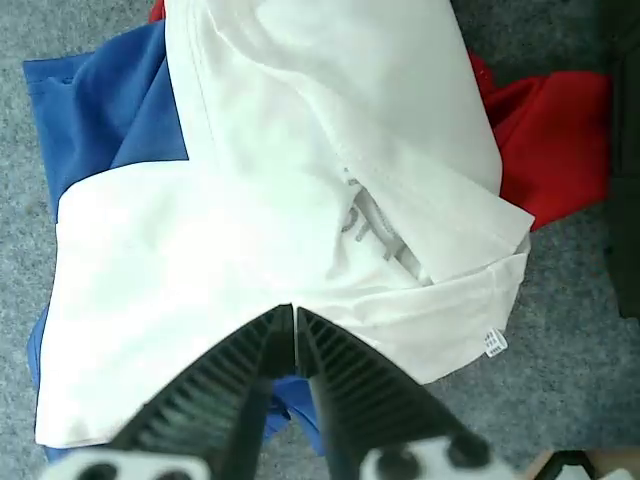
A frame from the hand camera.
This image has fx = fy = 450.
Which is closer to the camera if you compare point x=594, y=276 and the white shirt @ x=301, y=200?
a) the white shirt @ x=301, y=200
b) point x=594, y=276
a
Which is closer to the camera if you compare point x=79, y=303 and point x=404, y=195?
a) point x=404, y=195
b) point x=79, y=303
a
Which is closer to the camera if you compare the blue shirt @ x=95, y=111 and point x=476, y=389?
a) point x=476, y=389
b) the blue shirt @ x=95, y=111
b
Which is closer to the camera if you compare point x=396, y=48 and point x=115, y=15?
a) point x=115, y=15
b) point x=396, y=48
b
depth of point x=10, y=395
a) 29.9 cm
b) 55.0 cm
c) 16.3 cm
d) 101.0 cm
a
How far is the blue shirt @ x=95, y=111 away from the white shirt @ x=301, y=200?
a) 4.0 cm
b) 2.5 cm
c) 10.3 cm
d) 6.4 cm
c
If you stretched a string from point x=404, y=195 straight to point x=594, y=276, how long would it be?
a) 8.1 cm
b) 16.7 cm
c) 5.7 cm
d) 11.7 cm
d
